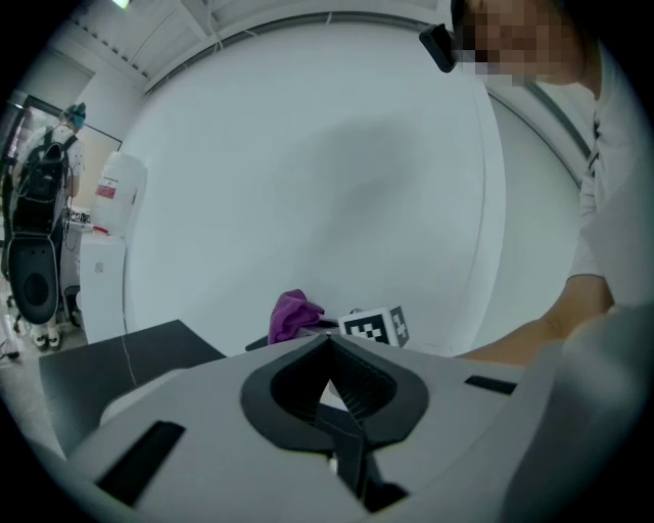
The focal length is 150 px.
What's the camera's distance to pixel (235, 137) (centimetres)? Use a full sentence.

The camera is separated from pixel (235, 137) by 45.4 cm.

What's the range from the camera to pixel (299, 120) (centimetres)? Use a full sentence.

Measured from the camera, pixel (299, 120) is 43.4 cm away.

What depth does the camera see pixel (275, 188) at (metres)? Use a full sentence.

In this image, the depth of pixel (275, 188) is roughly 0.465 m.

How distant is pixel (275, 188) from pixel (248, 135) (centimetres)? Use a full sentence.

The estimated distance from pixel (275, 188) to pixel (248, 135) is 26.9 cm.

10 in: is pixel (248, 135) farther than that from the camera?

yes

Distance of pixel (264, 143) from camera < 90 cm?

yes

